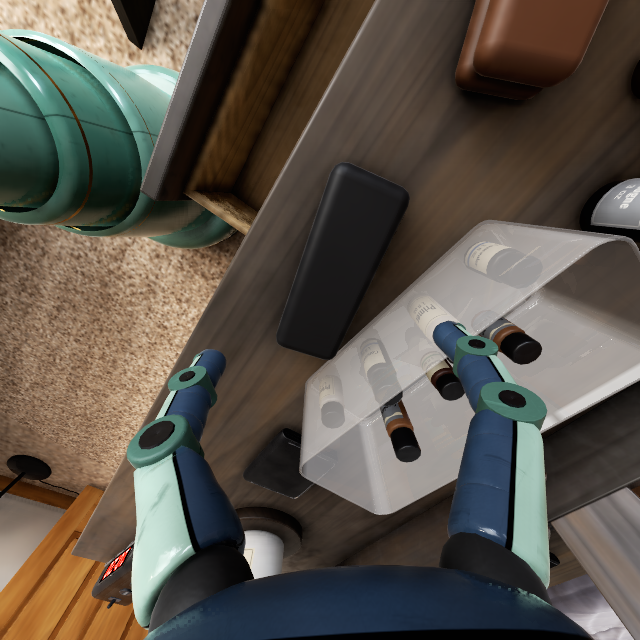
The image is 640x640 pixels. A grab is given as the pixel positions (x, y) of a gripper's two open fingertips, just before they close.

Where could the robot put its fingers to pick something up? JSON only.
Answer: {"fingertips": [[288, 253], [373, 284]]}

